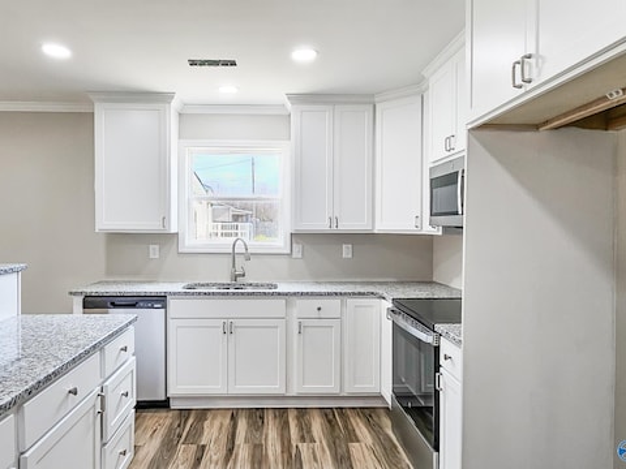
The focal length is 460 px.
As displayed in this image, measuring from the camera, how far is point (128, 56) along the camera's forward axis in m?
2.71

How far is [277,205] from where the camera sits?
3992mm

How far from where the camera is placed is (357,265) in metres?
3.98

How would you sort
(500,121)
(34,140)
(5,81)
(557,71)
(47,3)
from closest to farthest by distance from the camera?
1. (557,71)
2. (500,121)
3. (47,3)
4. (5,81)
5. (34,140)

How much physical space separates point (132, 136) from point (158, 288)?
46.6 inches

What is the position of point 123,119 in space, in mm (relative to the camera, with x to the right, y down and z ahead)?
(-1455, -884, 3441)

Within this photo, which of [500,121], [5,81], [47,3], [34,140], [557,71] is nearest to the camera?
[557,71]

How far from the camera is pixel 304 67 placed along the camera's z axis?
117 inches

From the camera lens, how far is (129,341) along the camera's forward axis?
2248mm

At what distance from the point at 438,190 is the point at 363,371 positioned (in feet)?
4.78

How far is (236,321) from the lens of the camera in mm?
3298

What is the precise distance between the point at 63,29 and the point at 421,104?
7.64 feet

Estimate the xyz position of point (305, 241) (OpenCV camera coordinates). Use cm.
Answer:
(-7, 6, 395)

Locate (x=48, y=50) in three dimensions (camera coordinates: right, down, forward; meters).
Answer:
(-1.54, -1.08, 2.59)

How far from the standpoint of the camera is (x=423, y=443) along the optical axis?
2.34 meters

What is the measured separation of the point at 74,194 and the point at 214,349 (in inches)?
71.2

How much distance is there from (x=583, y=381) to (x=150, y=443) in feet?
7.79

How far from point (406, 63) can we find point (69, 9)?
1919mm

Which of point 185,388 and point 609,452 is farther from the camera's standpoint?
point 185,388

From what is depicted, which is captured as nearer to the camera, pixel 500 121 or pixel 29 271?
pixel 500 121

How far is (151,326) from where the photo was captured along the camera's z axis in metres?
3.25

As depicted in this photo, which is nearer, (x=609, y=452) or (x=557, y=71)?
(x=557, y=71)

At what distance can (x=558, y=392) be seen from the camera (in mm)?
1708
